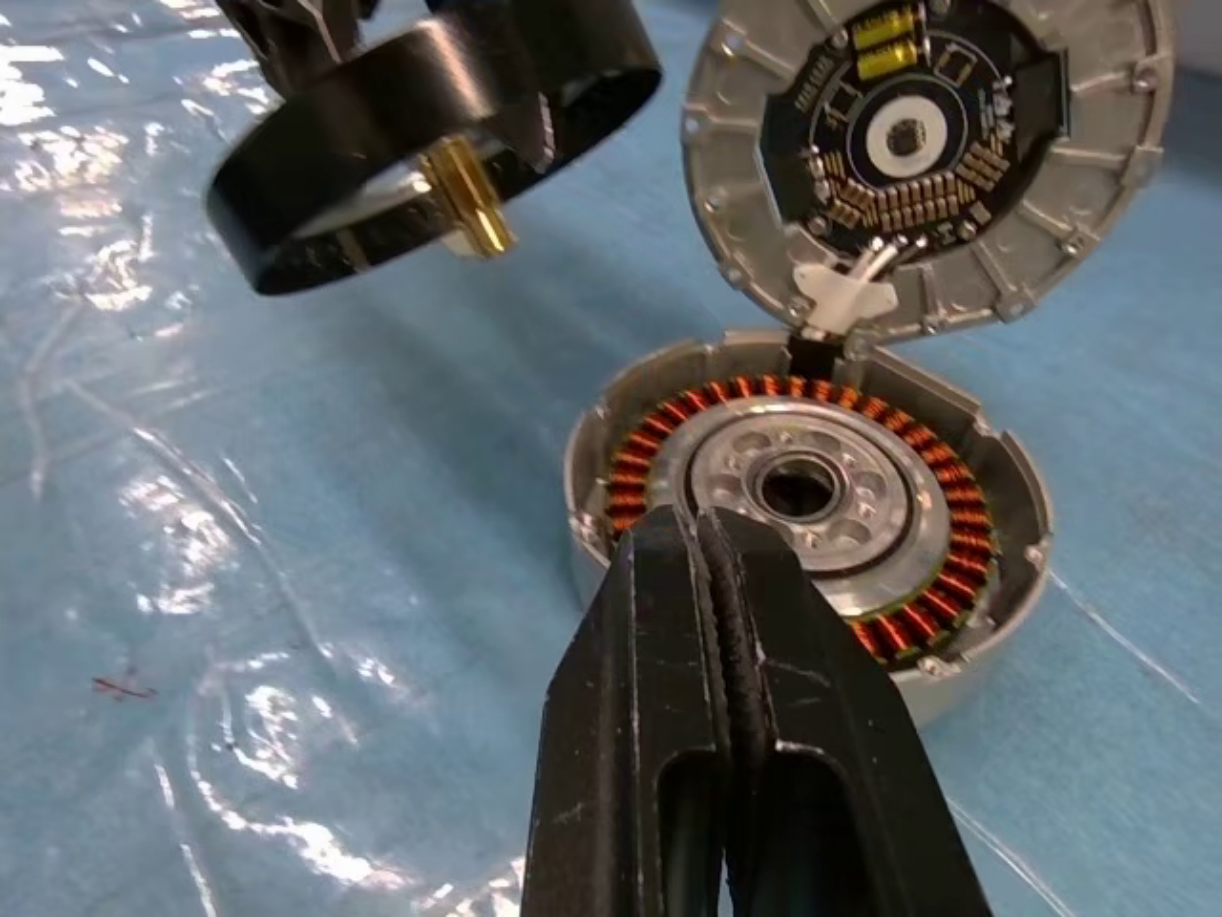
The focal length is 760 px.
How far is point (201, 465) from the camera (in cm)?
19.5
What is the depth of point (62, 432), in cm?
20.2
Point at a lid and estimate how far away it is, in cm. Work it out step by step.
Location: (902, 167)
Endpoints: (686, 176), (1150, 176)
Apparent span = 1150 - 686 = 464 px
Actual span ≈ 9.0 cm
Distance from the camera = focal length × actual span / apparent span = 760 × 9.0 / 464 = 14.7 cm
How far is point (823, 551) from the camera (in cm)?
14.1
